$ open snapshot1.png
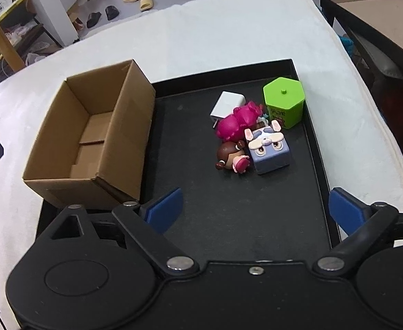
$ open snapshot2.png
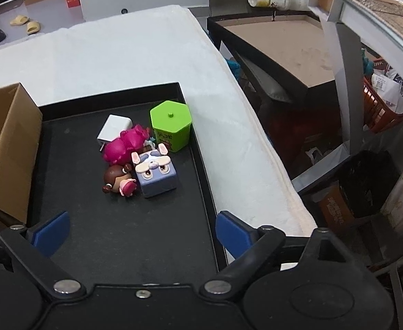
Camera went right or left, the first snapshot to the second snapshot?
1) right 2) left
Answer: 1)
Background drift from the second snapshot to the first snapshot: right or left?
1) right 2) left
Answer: 1)
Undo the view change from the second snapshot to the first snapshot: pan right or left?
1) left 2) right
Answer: 2)
